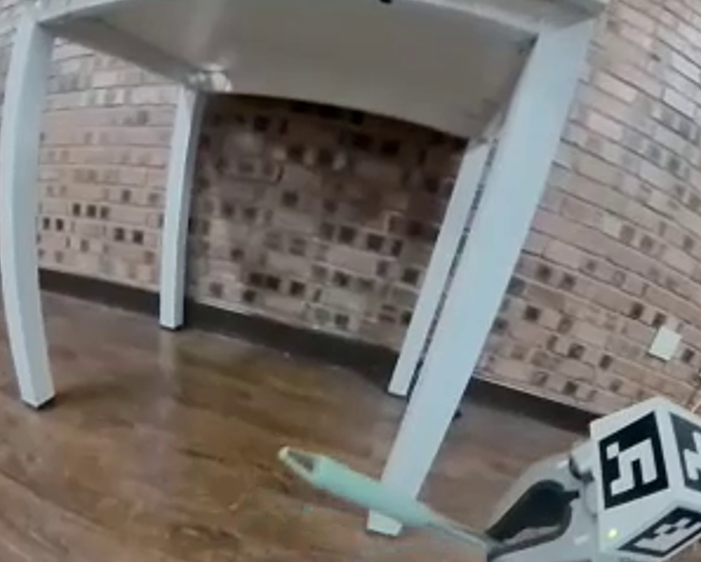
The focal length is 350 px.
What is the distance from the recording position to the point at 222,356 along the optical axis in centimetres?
95.2

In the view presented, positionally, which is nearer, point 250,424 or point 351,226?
point 250,424

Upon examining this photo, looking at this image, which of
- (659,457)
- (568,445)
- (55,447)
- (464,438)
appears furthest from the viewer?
(568,445)

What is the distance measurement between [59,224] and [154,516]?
3.882 feet

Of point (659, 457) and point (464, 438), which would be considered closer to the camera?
point (659, 457)

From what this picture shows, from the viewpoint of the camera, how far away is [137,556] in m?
0.33

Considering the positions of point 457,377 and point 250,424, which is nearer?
point 457,377

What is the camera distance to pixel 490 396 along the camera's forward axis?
98.6cm

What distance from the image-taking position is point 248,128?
3.245 feet

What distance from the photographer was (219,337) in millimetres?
1069

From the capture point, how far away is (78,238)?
112.5 centimetres

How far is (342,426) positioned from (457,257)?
0.51 meters

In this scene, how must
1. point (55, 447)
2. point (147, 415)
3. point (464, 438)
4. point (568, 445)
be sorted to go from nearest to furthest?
1. point (55, 447)
2. point (147, 415)
3. point (464, 438)
4. point (568, 445)

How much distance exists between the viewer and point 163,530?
38.5 cm

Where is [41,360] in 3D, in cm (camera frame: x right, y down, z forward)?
(-61.0, 11.3, 57.0)

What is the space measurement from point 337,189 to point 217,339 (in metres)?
0.56

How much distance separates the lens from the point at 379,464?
0.63 meters

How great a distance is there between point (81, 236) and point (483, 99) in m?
1.26

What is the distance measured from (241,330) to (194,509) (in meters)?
0.67

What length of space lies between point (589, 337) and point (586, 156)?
1.670 feet

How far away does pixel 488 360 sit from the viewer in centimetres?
98.4

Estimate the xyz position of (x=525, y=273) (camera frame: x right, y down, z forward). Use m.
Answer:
(0.477, -0.037, 0.936)

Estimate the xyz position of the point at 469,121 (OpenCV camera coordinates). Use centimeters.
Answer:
(24.6, -35.3, 75.8)
